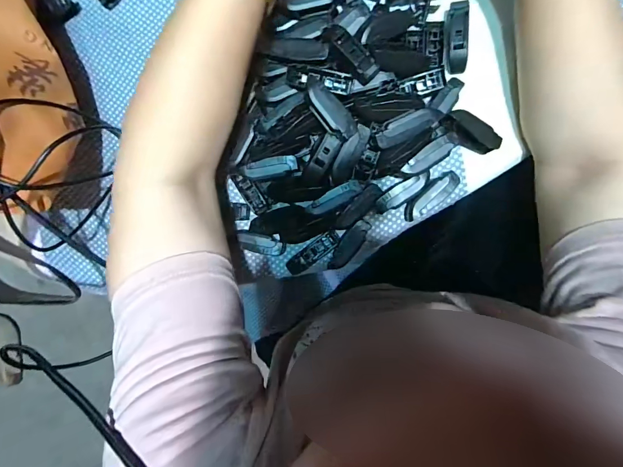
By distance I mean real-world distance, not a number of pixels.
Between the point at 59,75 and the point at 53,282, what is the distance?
0.180 metres

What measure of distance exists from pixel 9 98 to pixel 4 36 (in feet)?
0.202

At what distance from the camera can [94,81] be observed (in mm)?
366

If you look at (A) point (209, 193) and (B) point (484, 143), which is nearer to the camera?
(A) point (209, 193)

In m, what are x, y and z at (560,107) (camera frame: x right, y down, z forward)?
(0.192, -0.097, 0.269)

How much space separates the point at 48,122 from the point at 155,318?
0.209 metres

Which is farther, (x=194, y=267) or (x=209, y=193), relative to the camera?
(x=209, y=193)

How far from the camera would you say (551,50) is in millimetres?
258

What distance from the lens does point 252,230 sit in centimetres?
33.5

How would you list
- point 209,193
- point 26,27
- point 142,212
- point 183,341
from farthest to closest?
point 26,27, point 209,193, point 142,212, point 183,341

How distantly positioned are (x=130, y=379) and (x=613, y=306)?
296mm

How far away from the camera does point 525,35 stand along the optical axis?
265 mm

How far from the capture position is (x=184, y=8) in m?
0.227

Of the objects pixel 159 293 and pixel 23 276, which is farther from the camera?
pixel 23 276

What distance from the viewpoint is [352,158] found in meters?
0.299

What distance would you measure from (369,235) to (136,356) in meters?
0.216

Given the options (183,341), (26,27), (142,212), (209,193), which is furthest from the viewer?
(26,27)

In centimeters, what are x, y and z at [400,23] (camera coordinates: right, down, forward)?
(7.8, -18.3, 30.3)

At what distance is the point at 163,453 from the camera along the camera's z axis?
180 millimetres

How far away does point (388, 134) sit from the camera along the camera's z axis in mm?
274

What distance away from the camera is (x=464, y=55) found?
0.300m

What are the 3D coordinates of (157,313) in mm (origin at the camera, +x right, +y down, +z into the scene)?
(-91, 47, 207)

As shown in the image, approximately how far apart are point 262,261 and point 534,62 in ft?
0.933
